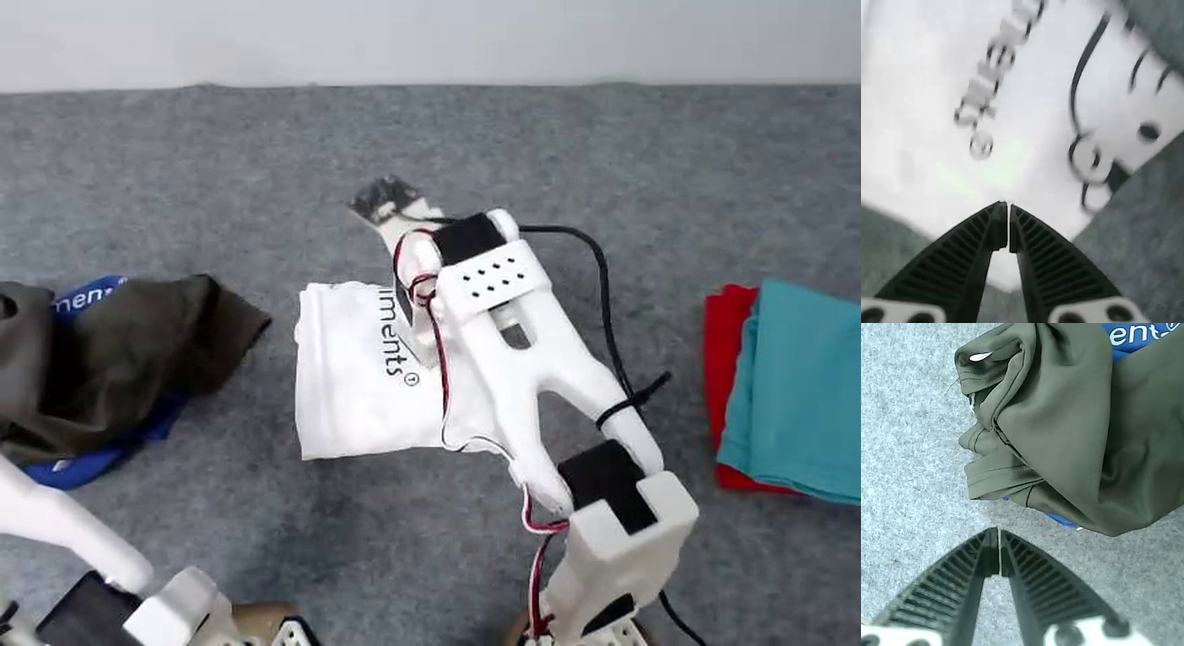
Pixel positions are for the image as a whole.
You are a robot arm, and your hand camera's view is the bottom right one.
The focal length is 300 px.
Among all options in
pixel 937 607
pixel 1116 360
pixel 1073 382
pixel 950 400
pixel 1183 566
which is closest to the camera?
pixel 937 607

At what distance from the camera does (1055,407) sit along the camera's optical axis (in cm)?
18.3

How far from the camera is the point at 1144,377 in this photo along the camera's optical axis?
0.209m

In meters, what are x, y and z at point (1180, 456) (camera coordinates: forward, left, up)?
(0.199, -0.102, 0.018)

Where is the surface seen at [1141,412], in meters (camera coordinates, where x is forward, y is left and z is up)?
(0.211, -0.081, 0.049)

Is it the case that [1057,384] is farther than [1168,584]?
No

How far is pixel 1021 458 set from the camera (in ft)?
0.661

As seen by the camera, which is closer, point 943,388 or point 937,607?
point 937,607

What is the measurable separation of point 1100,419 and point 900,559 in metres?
0.253

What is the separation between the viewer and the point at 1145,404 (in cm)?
21.0

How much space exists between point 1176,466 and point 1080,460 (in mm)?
68

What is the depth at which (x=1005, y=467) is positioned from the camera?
23.7cm

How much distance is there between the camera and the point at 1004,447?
0.240 m

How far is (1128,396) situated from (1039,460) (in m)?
0.081

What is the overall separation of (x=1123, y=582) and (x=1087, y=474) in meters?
0.136

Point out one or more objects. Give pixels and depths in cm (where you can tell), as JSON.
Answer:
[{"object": "blue shirt", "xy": [1141, 333]}, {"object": "olive shirt", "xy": [1083, 430], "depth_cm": 18.1}]

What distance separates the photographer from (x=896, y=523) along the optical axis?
1.049 feet

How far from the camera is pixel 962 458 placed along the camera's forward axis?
0.300 m
